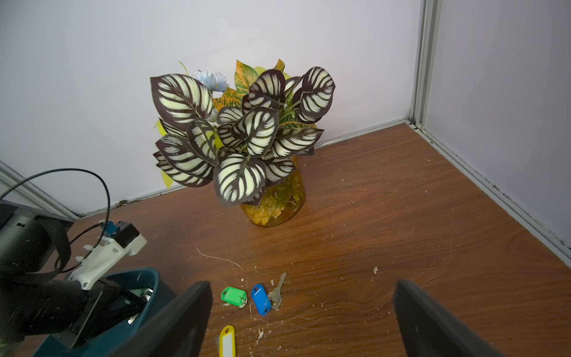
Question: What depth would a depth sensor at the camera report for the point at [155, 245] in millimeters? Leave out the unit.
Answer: 492

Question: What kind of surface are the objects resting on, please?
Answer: A brown wood-look tabletop

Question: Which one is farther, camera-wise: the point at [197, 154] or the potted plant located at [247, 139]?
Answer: potted plant located at [247, 139]

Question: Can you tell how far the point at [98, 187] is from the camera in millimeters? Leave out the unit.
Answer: 647

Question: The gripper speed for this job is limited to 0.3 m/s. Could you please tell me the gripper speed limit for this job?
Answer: The gripper speed limit for this job is 0.3 m/s.

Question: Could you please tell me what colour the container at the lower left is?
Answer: The container at the lower left is teal.

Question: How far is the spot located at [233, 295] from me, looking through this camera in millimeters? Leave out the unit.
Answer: 334

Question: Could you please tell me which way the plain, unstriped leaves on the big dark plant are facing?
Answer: The big dark leaves aren't plain; they have pale stripes.

